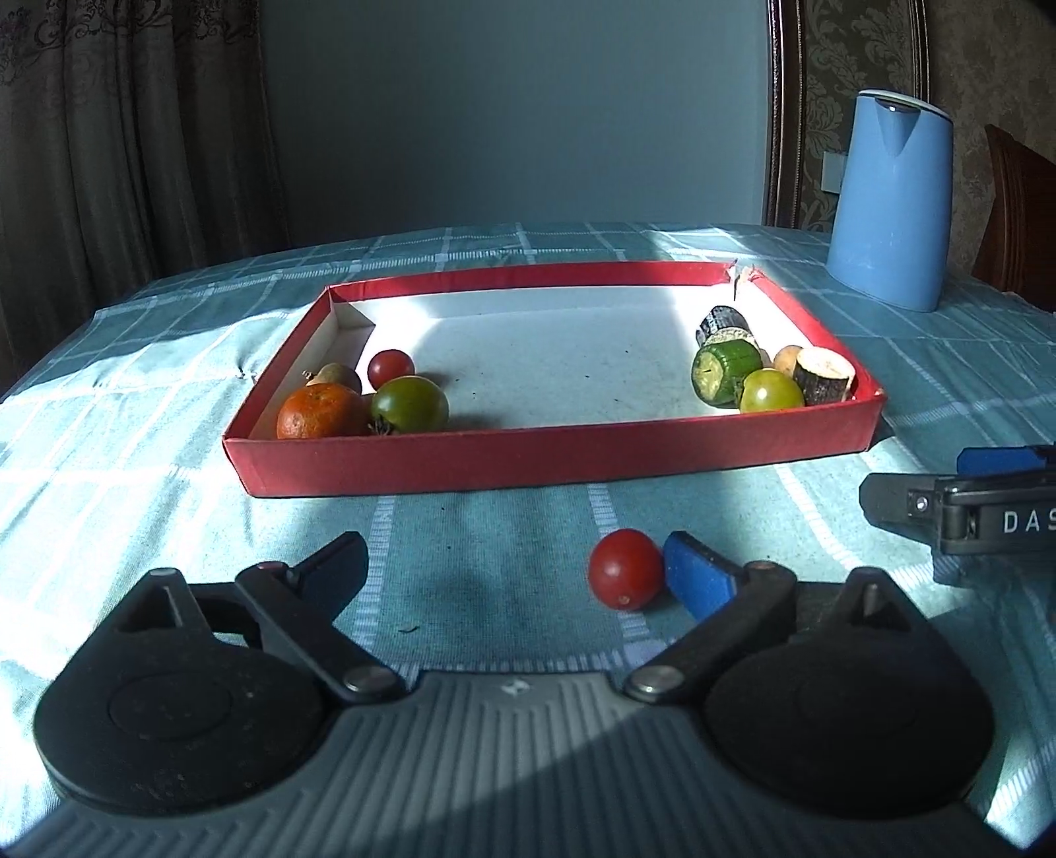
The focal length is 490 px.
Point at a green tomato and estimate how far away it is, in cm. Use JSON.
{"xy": [408, 403], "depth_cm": 20.9}
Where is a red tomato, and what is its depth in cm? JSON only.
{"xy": [625, 570], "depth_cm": 14.3}
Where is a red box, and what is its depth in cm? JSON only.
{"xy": [522, 329], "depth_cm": 32.7}
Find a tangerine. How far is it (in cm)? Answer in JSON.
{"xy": [328, 409], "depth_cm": 20.1}
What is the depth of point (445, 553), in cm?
17.9
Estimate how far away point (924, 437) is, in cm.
21.5
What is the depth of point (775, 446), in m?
0.200
